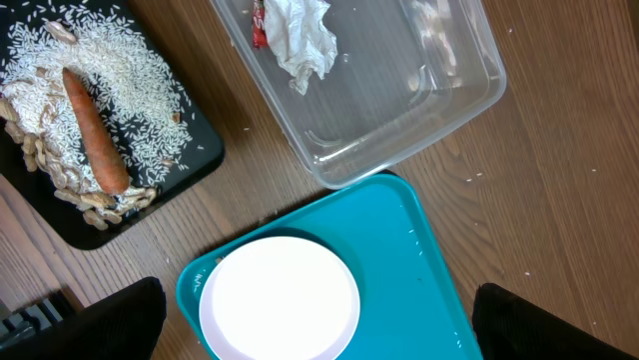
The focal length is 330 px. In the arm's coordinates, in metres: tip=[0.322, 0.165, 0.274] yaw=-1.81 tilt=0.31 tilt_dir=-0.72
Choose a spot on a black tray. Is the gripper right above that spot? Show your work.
Black tray: pixel (85, 238)
Going straight down, the gripper lands at: (283, 167)
Offset right in the image ≈ -0.209 m
Offset up in the image ≈ -0.072 m
Image right, in the arm's axes = (cos(yaw), sin(yaw)) = (cos(-1.81), sin(-1.81)) = (-0.237, -0.972)
Image up, in the arm's axes = (-sin(yaw), cos(yaw)) = (0.972, -0.237)
Move = offset right × image right + offset up × image up = -0.209 × (-0.237, -0.972) + (-0.072) × (0.972, -0.237) = (-0.020, 0.220) m
Goal = tip + move = (0.322, 0.165) + (-0.020, 0.220) = (0.302, 0.385) m
Length of the move = √((-0.020)² + 0.220²) = 0.221 m
Lined up (within 0.02 m)? 0.221 ≥ 0.02, so no
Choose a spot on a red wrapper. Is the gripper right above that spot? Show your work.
Red wrapper: pixel (261, 43)
Going straight down, the gripper lands at: (283, 167)
Offset right in the image ≈ -0.022 m
Offset up in the image ≈ 0.126 m
Image right, in the arm's axes = (cos(yaw), sin(yaw)) = (cos(-1.81), sin(-1.81)) = (-0.237, -0.972)
Image up, in the arm's axes = (-sin(yaw), cos(yaw)) = (0.972, -0.237)
Move = offset right × image right + offset up × image up = -0.022 × (-0.237, -0.972) + 0.126 × (0.972, -0.237) = (0.128, -0.008) m
Goal = tip + move = (0.322, 0.165) + (0.128, -0.008) = (0.450, 0.157) m
Length of the move = √(0.128² + (-0.008)²) = 0.128 m
Lined up (within 0.02 m)? 0.128 ≥ 0.02, so no
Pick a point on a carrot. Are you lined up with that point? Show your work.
Carrot: pixel (105, 160)
Going straight down, the gripper lands at: (283, 167)
Offset right in the image ≈ -0.173 m
Offset up in the image ≈ 0.012 m
Image right, in the arm's axes = (cos(yaw), sin(yaw)) = (cos(-1.81), sin(-1.81)) = (-0.237, -0.972)
Image up, in the arm's axes = (-sin(yaw), cos(yaw)) = (0.972, -0.237)
Move = offset right × image right + offset up × image up = -0.173 × (-0.237, -0.972) + 0.012 × (0.972, -0.237) = (0.053, 0.165) m
Goal = tip + move = (0.322, 0.165) + (0.053, 0.165) = (0.375, 0.330) m
Length of the move = √(0.053² + 0.165²) = 0.173 m
Lined up (within 0.02 m)? 0.173 ≥ 0.02, so no
